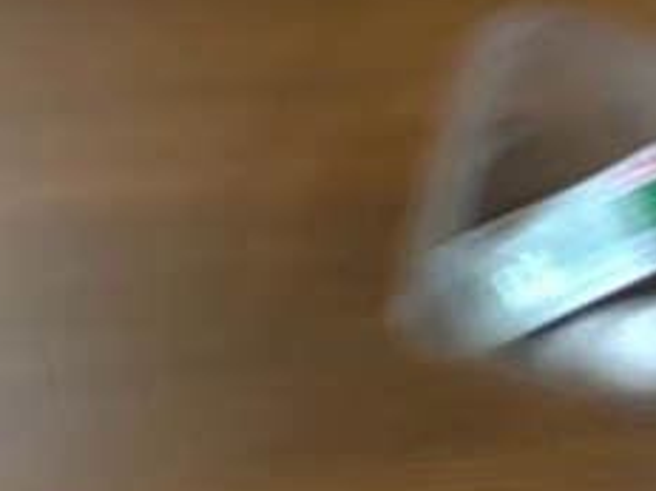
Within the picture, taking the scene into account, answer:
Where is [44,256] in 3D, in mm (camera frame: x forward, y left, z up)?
(429, 127, -5)

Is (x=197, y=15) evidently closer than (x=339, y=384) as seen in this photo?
No

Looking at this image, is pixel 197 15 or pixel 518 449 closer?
pixel 518 449

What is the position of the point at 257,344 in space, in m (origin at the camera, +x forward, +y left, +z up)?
(0.420, 0.031, -0.044)

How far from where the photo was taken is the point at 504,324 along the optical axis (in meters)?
0.390

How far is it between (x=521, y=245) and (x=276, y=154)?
12.3cm

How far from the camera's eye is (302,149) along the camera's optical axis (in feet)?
1.437

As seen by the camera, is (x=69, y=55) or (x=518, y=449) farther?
(x=69, y=55)

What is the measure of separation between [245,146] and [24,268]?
11.3 centimetres

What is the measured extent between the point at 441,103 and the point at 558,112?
0.057 meters

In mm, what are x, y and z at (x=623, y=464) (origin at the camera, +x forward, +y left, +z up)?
(409, -134, -99)

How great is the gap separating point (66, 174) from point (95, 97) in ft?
0.128

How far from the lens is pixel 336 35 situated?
0.449 metres

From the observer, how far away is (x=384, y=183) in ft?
1.424

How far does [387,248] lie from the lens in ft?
1.405

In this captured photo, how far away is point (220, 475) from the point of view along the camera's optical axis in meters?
0.409

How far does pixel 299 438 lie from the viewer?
412 millimetres

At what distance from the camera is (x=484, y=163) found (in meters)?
0.435

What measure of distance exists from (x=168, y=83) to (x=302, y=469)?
0.623 feet

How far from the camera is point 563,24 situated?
1.476 feet

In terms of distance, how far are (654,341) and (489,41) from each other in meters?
0.166
